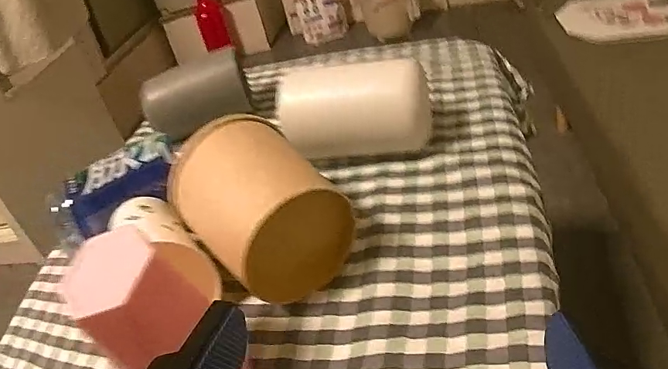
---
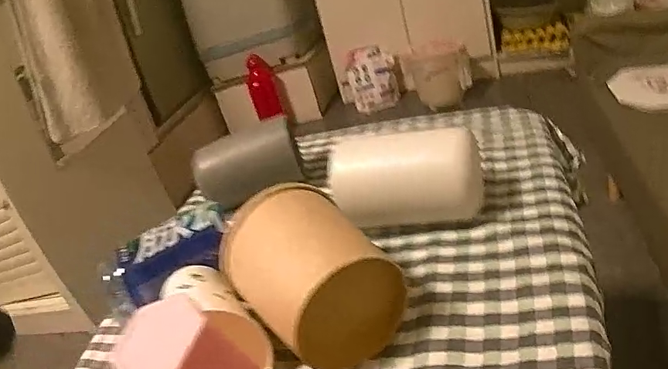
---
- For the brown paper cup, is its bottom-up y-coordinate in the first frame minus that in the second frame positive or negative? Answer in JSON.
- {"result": "positive"}
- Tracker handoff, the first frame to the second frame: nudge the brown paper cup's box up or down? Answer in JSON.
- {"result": "down"}
